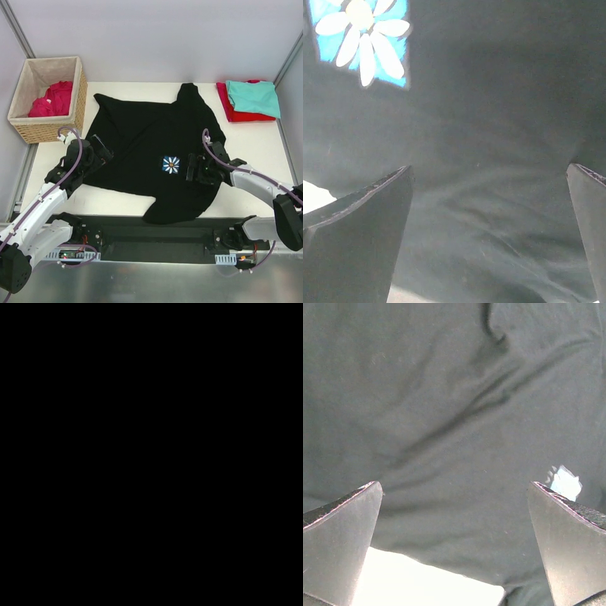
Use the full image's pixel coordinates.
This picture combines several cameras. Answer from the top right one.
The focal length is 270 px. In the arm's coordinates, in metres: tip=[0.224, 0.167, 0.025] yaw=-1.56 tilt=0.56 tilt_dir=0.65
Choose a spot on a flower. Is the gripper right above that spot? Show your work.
Flower: pixel (360, 24)
Spot straight below the gripper: (496, 164)
Gap right in the image ≈ -0.084 m
Gap up in the image ≈ 0.074 m
Image right, in the arm's axes = (cos(yaw), sin(yaw)) = (cos(-1.56), sin(-1.56)) = (0.011, -1.000)
Image up, in the arm's axes = (-sin(yaw), cos(yaw)) = (1.000, 0.011)
Move = gap right × image right + gap up × image up = -0.084 × (0.011, -1.000) + 0.074 × (1.000, 0.011) = (0.073, 0.085) m
Goal = tip + move = (0.224, 0.167) + (0.073, 0.085) = (0.297, 0.252) m
Length of the move = √(0.073² + 0.085²) = 0.112 m
Lined up (within 0.02 m)? 0.112 ≥ 0.02, so no
